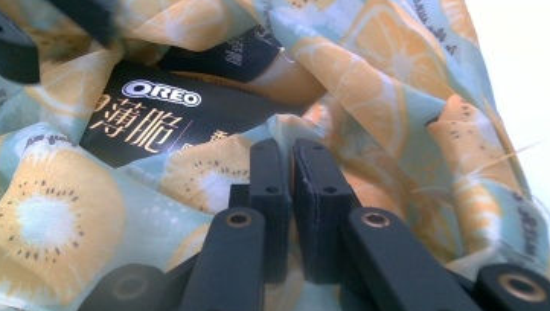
what is distance of the spot at 157,130 to the camera
Tell me briefly.
Estimated at 12.4cm.

Of the spot at 515,195 and the spot at 79,37, which lies nearer to the camera? Tell me briefly.
Going with the spot at 515,195.

How much is the distance from the spot at 157,130 to the spot at 470,166? Tell me briefly.
Approximately 10.2cm.

